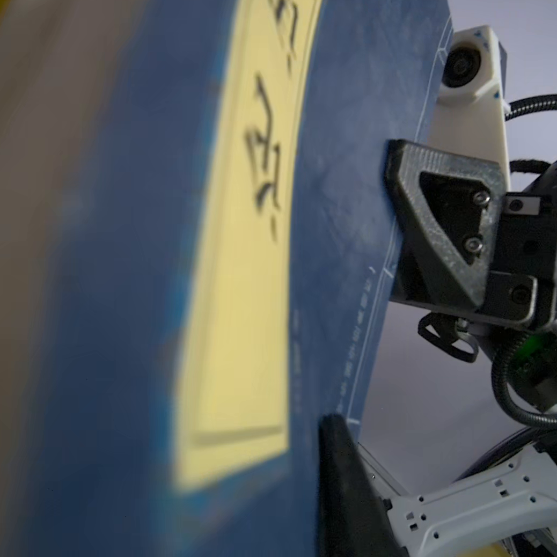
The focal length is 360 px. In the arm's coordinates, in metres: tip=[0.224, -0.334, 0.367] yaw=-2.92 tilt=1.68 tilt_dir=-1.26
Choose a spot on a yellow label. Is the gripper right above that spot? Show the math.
Yellow label: at (244, 443)
Spot straight below the gripper: (289, 440)
Offset right in the image ≈ -0.022 m
Offset up in the image ≈ -0.027 m
Image right, in the arm's axes = (cos(yaw), sin(yaw)) = (cos(-2.92), sin(-2.92)) = (-0.976, -0.220)
Image up, in the arm's axes = (-sin(yaw), cos(yaw)) = (0.220, -0.976)
Move = offset right × image right + offset up × image up = -0.022 × (-0.976, -0.220) + (-0.027) × (0.220, -0.976) = (0.016, 0.031) m
Goal = tip + move = (0.224, -0.334) + (0.016, 0.031) = (0.240, -0.303) m
Distance to move = √(0.016² + 0.031²) = 0.035 m
Lined up (within 0.02 m)? 0.035 ≥ 0.02, so no
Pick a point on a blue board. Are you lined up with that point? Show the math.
Blue board: at (380, 20)
Spot straight below the gripper: (289, 440)
Offset right in the image ≈ -0.039 m (measured parallel to the ground, though from here the point appears right of the landing spot)
Offset up in the image ≈ 0.041 m
Image right, in the arm's axes = (cos(yaw), sin(yaw)) = (cos(-2.92), sin(-2.92)) = (-0.976, -0.220)
Image up, in the arm's axes = (-sin(yaw), cos(yaw)) = (0.220, -0.976)
Move = offset right × image right + offset up × image up = -0.039 × (-0.976, -0.220) + 0.041 × (0.220, -0.976) = (0.047, -0.031) m
Goal = tip + move = (0.224, -0.334) + (0.047, -0.031) = (0.271, -0.365) m
Distance to move = √(0.047² + (-0.031)²) = 0.056 m
Lined up (within 0.02 m)? 0.056 ≥ 0.02, so no
